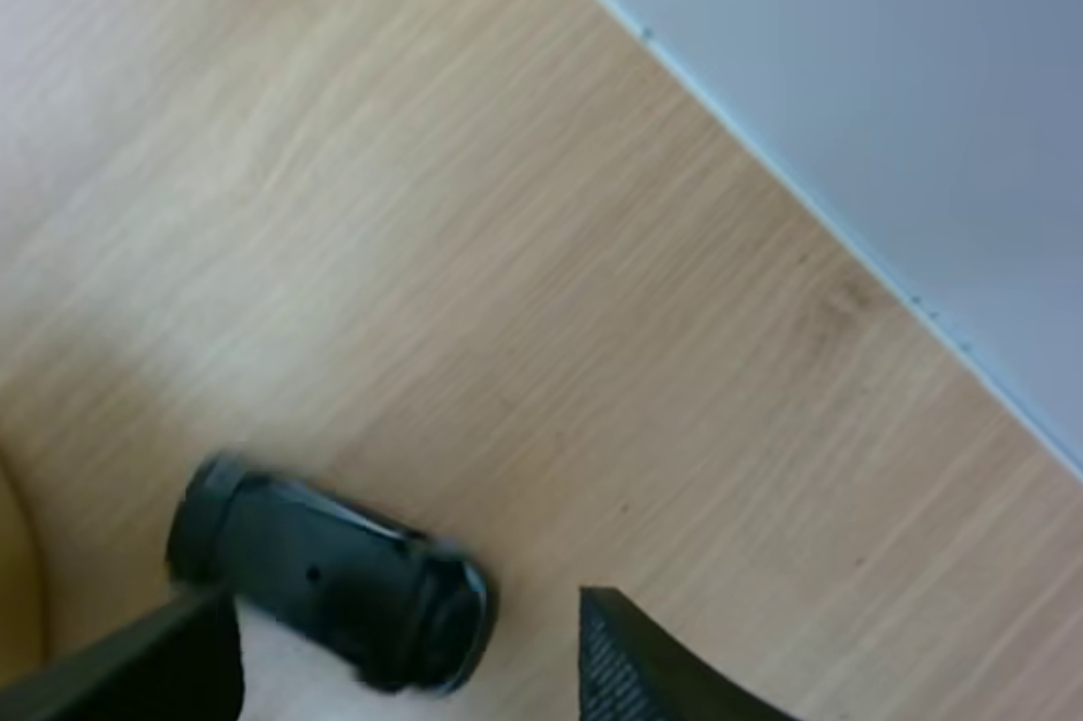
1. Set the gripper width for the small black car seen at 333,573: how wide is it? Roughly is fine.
Approx. 0.03 m.
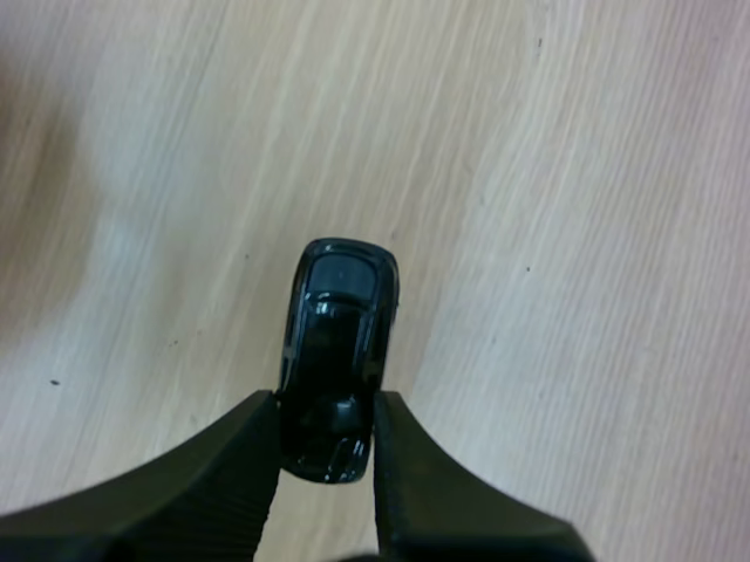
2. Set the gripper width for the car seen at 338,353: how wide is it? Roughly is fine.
Approx. 0.03 m.
